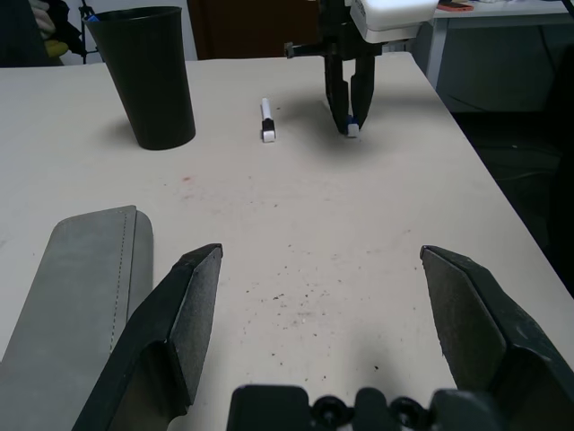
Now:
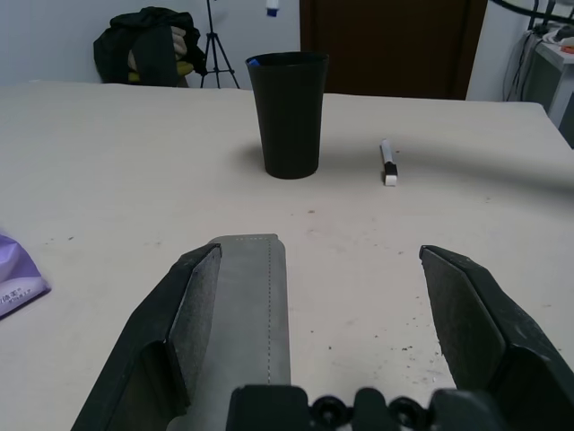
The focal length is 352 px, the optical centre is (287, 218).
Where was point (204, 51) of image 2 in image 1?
[80, 28]
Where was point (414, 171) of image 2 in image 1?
[293, 124]
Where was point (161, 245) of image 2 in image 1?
[8, 240]
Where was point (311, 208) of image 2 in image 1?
[186, 175]
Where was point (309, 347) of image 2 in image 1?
hidden
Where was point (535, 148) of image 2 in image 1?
[405, 92]
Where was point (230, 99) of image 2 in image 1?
[98, 73]
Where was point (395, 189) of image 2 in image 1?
[273, 145]
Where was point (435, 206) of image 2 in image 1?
[312, 156]
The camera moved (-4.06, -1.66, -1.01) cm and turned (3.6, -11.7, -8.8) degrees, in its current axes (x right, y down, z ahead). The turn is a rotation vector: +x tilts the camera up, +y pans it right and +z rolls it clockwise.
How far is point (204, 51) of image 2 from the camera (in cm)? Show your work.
Match in image 1: (80, 28)
Lens distortion: small
Corrected for the turn = (80, 28) rotated by (-3.6, 11.7, 8.8) degrees = (197, 49)
Shift in x = 197 − 204 = -7 px, too small to triangulate
Depth ≈ 215.6 cm
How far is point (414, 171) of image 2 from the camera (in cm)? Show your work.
Match in image 1: (293, 124)
Lens distortion: small
Corrected for the turn = (293, 124) rotated by (-3.6, 11.7, 8.8) degrees = (378, 153)
Shift in x = 378 − 414 = -36 px
Pixels from centre = 378 − 287 = 91 px
Depth = (focal length × move right − pixels from centre × move ahead) ÷ shift = (352 × (-4.06) − 91 × (-1.01)) ÷ (-36) = (-1429.12 − (-91.91)) ÷ (-36) = -1337.21 ÷ (-36) = 37.1 cm
